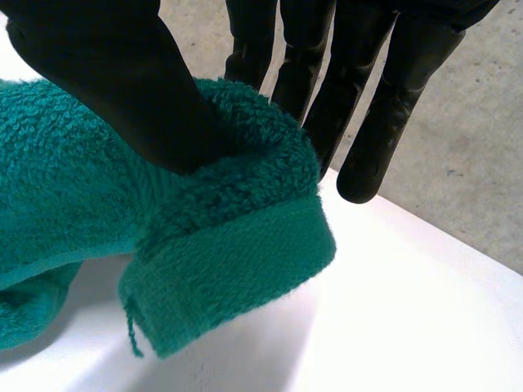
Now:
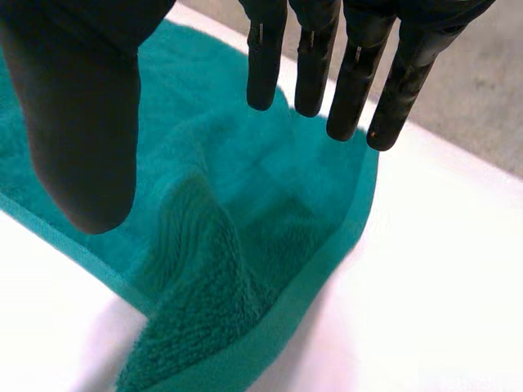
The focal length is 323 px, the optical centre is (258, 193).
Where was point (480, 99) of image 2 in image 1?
[451, 185]
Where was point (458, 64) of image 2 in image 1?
[430, 154]
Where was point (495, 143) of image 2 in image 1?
[468, 225]
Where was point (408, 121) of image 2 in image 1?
[388, 201]
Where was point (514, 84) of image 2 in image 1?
[479, 174]
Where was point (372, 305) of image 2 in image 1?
out of view
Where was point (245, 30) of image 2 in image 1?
hidden
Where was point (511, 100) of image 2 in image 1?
[479, 187]
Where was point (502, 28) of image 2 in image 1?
[464, 128]
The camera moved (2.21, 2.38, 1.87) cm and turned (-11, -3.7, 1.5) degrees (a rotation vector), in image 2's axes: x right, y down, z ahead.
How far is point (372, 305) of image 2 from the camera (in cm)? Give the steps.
Same point in image 1: out of view, so can't triangulate
Depth by eye: about 29.8 cm
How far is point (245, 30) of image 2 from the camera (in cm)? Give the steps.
Same point in image 1: hidden, so can't triangulate
Depth by eye: about 68.7 cm
